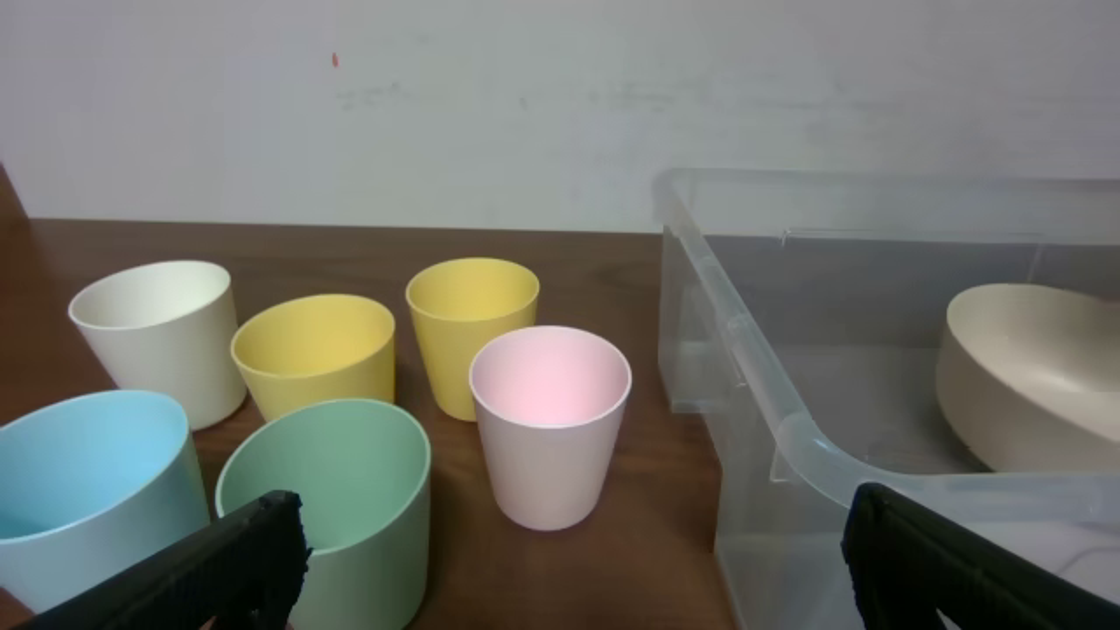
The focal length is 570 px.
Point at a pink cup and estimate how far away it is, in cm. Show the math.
Pixel: (550, 370)
Endpoints: (540, 327), (579, 520)
Apparent size = sqrt((579 - 540)^2 + (520 - 327)^2) = 197 px
Physical size: about 10.0 cm
Distance from the camera = focal length * physical size / apparent size = 570 * 10.0 / 197 = 28.9 cm
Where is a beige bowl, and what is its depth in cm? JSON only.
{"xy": [1028, 361], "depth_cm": 37.4}
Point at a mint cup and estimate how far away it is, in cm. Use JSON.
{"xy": [343, 454], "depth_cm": 25.3}
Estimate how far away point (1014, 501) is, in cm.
14.7
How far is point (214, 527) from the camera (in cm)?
7.7
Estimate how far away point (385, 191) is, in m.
0.579
